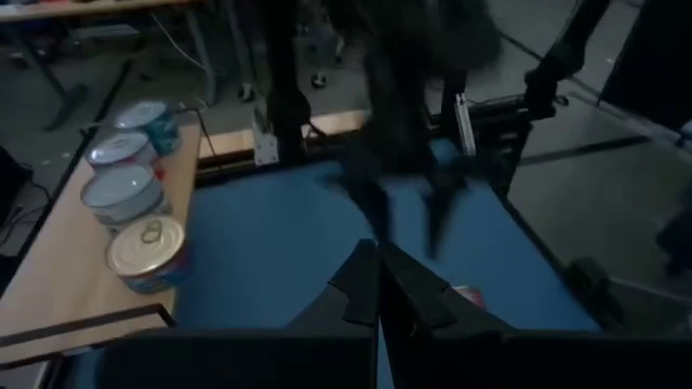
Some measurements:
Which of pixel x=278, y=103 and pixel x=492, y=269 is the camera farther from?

Pixel x=278, y=103

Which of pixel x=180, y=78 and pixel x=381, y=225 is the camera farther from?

Pixel x=180, y=78

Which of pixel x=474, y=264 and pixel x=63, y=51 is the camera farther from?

Pixel x=63, y=51

